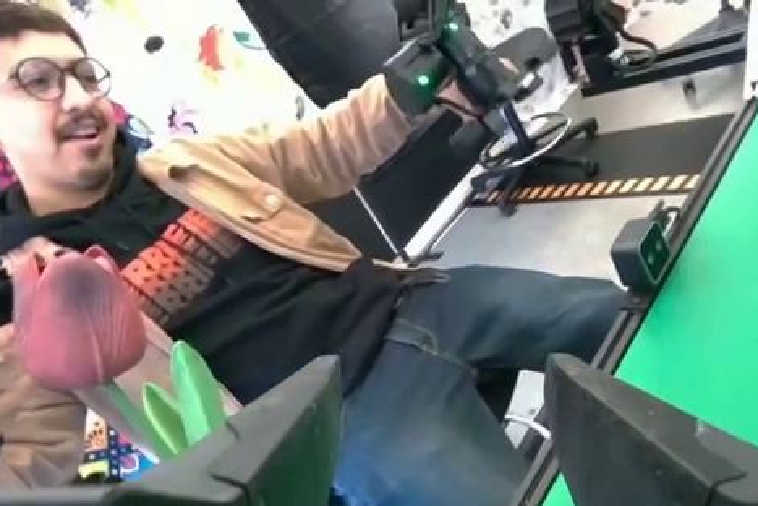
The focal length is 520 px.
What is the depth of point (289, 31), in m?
2.04
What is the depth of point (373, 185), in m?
2.45
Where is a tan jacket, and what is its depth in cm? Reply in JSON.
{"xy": [287, 169], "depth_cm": 77.5}
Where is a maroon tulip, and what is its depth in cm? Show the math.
Location: (81, 341)
Edges: (68, 252), (88, 388)
Apparent size = sqrt((88 - 68)^2 + (388 - 252)^2) = 137 px
Physical size: about 4.4 cm
Distance from the camera = focal length * physical size / apparent size = 520 * 4.4 / 137 = 16.7 cm
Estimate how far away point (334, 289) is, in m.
0.80
